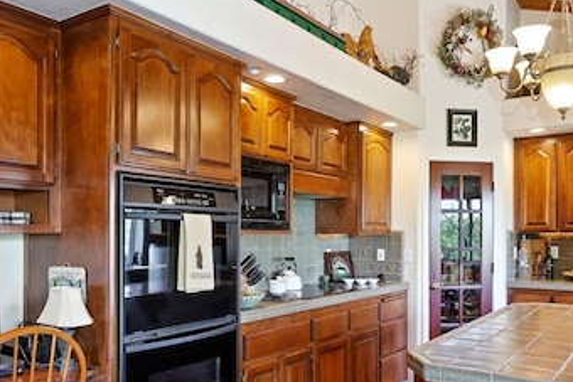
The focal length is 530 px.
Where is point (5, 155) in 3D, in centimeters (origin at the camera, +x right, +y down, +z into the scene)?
(-114, -14, 220)

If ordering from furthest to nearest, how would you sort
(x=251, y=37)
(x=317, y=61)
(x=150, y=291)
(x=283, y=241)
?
(x=283, y=241) → (x=317, y=61) → (x=251, y=37) → (x=150, y=291)

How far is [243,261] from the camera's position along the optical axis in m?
3.67

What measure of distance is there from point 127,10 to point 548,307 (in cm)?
260

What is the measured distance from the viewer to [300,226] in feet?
14.3

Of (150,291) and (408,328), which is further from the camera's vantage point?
(408,328)

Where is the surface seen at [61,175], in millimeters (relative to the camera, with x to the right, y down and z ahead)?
(-998, -60, 2386)

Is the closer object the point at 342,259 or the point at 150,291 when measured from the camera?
the point at 150,291

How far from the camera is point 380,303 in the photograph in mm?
4058

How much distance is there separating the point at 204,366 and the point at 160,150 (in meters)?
1.07

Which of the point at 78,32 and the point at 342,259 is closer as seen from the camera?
the point at 78,32

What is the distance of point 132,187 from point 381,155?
276 centimetres

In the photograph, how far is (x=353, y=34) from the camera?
16.4 feet

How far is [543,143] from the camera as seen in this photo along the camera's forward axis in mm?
4800

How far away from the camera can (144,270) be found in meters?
2.33

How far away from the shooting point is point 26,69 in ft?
7.56

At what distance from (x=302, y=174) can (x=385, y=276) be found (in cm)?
144

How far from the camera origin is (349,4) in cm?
500

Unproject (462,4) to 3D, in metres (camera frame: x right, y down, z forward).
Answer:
(1.53, -1.61, 4.71)

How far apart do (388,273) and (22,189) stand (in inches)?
124

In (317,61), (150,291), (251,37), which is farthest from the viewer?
(317,61)

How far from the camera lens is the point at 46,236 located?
2.43 m

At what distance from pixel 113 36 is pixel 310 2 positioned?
104 inches
